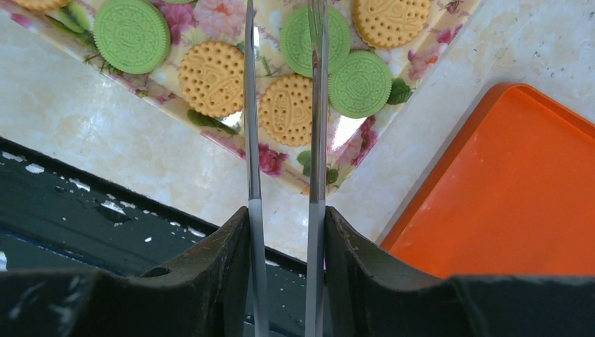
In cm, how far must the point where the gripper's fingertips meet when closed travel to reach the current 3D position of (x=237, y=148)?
8.1

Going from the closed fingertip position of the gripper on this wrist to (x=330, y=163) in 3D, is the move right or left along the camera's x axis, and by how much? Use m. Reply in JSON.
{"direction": "right", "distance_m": 0.028}

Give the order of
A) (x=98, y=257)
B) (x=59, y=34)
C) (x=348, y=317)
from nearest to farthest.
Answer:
1. (x=348, y=317)
2. (x=59, y=34)
3. (x=98, y=257)

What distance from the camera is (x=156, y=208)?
0.776 ft

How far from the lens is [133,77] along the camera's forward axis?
197mm

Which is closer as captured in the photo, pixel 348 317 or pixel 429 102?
pixel 348 317

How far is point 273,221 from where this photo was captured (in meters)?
0.24

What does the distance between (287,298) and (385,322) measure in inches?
9.06

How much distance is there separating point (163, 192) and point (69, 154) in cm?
7.1

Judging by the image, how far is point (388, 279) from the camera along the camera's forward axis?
65 mm

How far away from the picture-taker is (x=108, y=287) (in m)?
0.03

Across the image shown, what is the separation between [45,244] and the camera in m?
0.24

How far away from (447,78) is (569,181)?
0.14m

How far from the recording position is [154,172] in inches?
8.95

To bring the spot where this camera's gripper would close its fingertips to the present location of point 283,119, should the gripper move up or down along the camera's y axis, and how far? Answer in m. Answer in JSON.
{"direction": "up", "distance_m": 0.055}

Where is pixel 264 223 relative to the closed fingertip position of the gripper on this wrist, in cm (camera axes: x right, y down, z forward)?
(-2.3, 2.2, 9.6)

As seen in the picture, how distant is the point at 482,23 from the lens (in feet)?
0.67

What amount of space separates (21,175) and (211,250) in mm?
223

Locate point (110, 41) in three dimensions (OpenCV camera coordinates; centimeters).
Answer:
(-11.7, -8.0, 18.7)

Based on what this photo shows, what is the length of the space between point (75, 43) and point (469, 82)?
266mm

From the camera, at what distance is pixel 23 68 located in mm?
201

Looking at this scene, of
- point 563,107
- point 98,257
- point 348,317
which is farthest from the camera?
point 98,257

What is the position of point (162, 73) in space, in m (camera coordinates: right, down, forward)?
(-0.091, -0.065, 0.202)

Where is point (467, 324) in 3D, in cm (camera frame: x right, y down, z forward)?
(1.8, 1.6, 3.1)

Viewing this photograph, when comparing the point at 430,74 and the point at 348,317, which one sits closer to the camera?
the point at 348,317

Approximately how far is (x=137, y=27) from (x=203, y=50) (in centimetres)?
4.2

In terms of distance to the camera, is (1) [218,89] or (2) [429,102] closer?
(1) [218,89]
